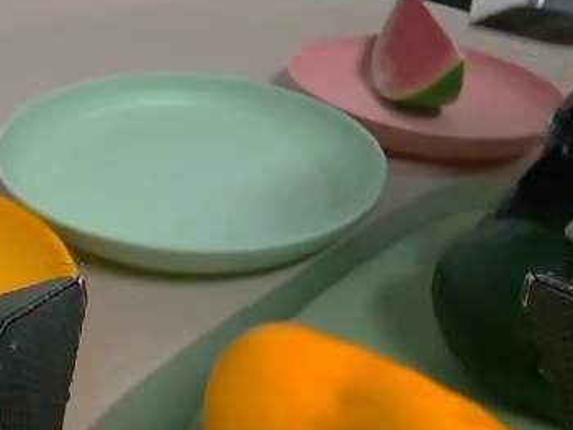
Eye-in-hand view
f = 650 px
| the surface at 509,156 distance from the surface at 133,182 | 21.7cm |
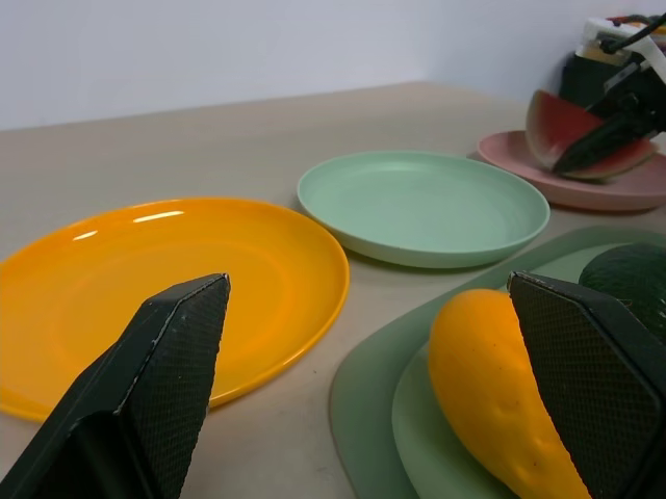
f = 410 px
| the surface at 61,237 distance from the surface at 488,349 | 27.4cm |
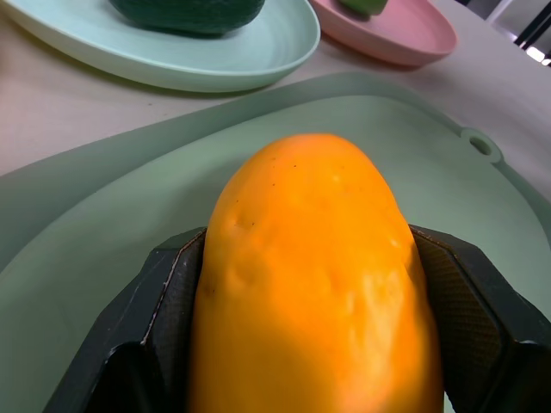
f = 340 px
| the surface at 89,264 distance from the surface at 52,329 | 2.0cm |
